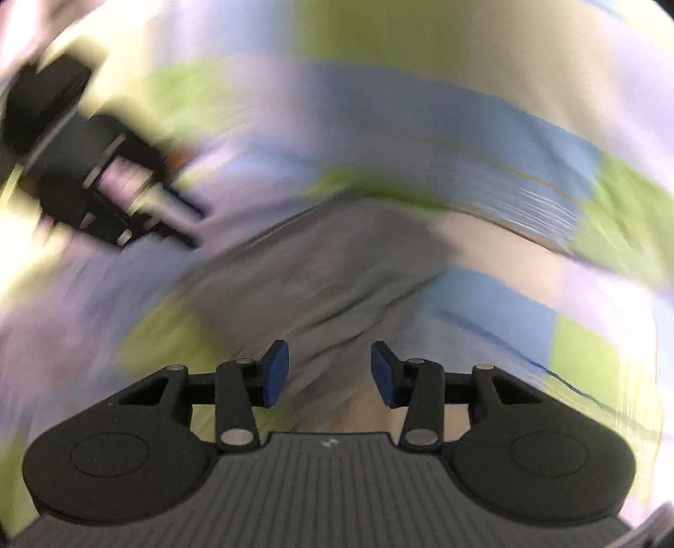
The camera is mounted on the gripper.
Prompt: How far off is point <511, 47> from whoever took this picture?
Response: Point <511, 47> sits about 17.8 cm away.

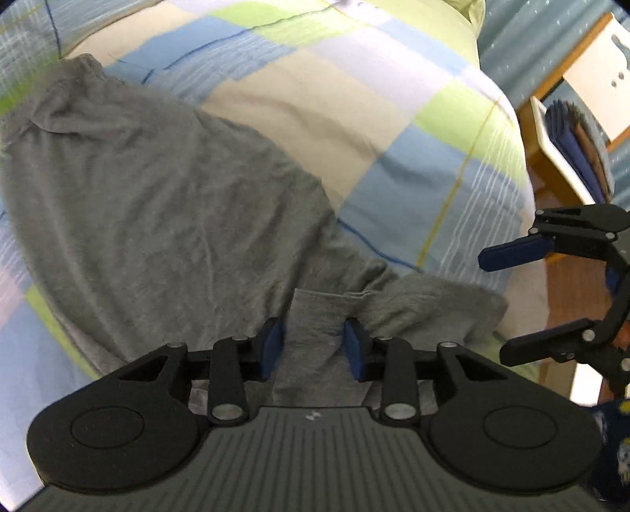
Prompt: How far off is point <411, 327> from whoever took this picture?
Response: Point <411, 327> sits about 15.9 cm away.

